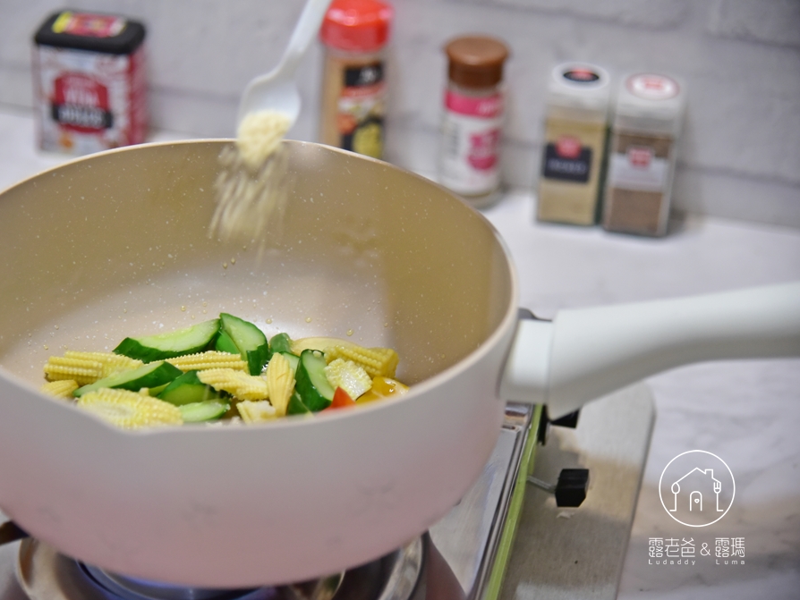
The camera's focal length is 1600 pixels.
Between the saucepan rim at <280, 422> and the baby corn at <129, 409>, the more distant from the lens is the baby corn.
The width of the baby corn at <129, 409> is 1.5 cm.
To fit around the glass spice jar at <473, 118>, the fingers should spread 3.5 cm.
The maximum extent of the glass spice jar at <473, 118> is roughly 10.0 cm.
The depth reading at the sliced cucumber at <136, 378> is 69.5 cm.
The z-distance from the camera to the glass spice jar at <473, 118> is 95.7 cm.
